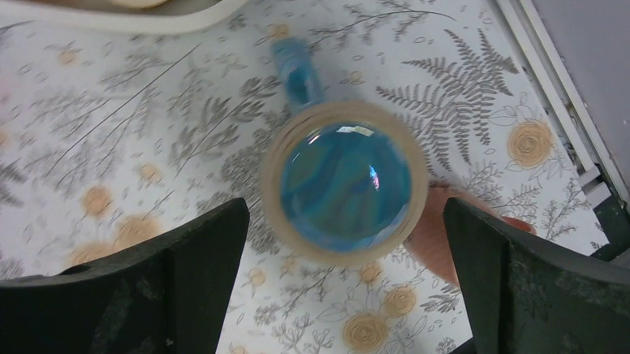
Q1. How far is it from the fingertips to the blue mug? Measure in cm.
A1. 2.0

